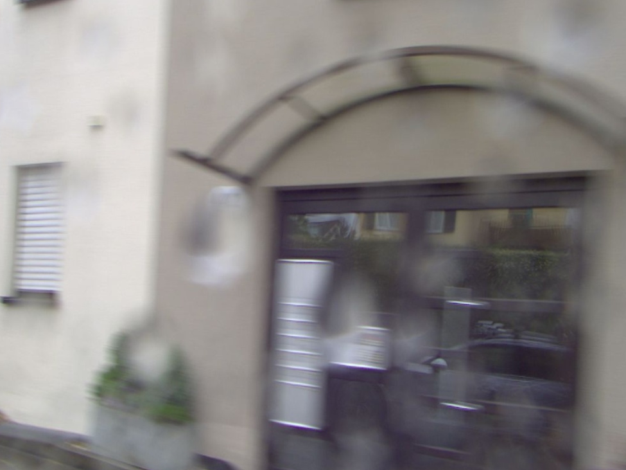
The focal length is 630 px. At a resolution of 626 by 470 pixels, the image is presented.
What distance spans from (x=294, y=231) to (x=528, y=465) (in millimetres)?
3934

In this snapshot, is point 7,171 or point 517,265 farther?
point 517,265

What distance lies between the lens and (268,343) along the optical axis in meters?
4.71

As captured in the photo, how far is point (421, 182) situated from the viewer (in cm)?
438

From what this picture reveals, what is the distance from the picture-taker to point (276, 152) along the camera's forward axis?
4757mm

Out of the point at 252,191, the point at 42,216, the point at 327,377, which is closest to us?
the point at 327,377

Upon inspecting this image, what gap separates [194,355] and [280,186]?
1.42 m

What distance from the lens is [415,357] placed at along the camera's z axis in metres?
4.33

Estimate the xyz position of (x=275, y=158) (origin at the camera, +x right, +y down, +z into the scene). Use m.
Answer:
(-0.28, -0.54, 4.73)

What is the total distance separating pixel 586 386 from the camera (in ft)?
12.8

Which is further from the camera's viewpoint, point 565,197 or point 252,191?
point 252,191

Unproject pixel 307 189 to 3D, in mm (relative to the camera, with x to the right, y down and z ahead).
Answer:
(-49, -313, 4764)

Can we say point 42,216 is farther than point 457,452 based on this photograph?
No

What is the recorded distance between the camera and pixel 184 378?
15.2 feet

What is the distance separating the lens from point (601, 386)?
12.4 feet

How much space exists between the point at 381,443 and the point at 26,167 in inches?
198

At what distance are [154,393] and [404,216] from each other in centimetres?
221

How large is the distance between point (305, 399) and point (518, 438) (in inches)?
167

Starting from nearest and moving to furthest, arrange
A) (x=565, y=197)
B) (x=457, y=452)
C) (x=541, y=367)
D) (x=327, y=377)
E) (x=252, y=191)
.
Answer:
(x=565, y=197) → (x=327, y=377) → (x=252, y=191) → (x=457, y=452) → (x=541, y=367)

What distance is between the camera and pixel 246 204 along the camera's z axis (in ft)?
15.9

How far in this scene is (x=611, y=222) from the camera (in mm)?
3908

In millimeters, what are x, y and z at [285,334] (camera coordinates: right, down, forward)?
(-206, 693, 4596)

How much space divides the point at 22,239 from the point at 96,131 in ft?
4.34
